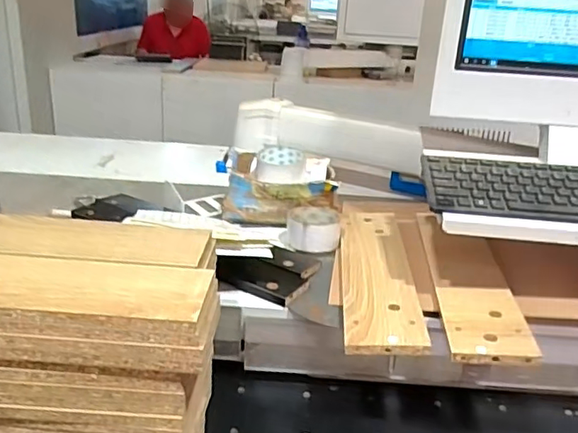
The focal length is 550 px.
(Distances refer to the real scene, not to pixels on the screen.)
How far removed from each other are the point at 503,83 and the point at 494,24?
79mm

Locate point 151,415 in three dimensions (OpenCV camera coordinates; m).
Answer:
(-0.118, 0.172, 0.473)

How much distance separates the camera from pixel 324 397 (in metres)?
0.681

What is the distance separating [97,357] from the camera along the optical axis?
17.81 inches

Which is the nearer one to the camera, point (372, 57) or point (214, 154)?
point (214, 154)

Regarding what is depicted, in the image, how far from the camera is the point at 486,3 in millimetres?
702

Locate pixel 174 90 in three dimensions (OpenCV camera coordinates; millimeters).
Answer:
(-470, -517, 2255)

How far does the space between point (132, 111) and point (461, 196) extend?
187.3 cm

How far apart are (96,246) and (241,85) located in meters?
1.823

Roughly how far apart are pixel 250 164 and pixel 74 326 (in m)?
0.527

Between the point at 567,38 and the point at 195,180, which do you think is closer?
the point at 567,38

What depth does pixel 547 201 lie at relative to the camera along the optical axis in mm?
637

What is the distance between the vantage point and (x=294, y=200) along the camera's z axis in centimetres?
83.9

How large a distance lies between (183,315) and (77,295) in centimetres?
9.2

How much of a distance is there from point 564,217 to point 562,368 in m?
0.195

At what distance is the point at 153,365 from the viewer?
1.488 ft

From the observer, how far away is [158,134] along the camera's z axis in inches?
91.04

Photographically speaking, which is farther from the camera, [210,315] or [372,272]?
[372,272]

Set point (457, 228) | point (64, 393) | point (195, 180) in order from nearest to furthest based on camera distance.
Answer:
point (64, 393), point (457, 228), point (195, 180)

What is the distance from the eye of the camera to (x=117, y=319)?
0.438 metres

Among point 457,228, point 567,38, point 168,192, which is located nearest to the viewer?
point 457,228

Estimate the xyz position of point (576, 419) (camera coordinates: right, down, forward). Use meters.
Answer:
(0.353, 0.249, 0.672)

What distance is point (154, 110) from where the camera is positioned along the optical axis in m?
2.262
